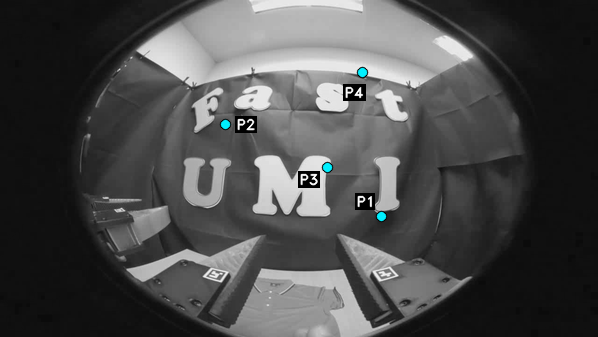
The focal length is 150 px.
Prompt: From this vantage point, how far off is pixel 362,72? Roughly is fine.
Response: 84 cm.

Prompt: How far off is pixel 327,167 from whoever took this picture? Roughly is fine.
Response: 68 cm.

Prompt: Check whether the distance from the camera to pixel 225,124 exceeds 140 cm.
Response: No.

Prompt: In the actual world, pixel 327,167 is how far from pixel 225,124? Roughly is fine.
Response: 61 cm.

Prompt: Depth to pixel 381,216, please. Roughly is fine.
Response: 62 cm.

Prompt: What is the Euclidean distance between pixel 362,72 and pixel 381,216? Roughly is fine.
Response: 115 cm.

